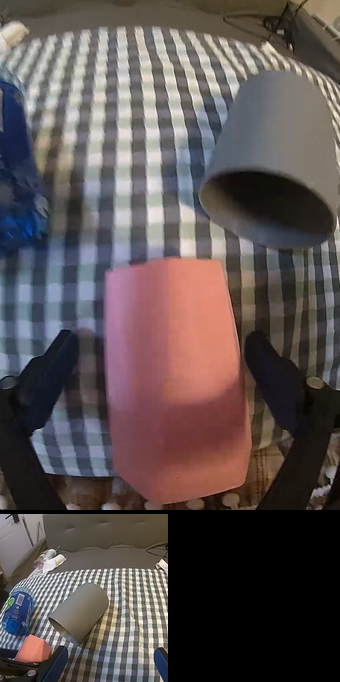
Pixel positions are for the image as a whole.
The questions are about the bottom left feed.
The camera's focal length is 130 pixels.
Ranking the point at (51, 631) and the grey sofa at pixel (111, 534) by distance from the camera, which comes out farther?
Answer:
the grey sofa at pixel (111, 534)
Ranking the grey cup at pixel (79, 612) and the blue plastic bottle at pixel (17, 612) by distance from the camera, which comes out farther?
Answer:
the blue plastic bottle
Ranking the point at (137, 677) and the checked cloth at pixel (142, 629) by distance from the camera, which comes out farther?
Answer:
the checked cloth at pixel (142, 629)
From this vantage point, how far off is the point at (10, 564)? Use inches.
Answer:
about 64.6 inches
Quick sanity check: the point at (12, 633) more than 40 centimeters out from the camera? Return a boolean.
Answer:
false
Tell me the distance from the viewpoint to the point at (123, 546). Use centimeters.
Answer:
about 96.0 centimeters
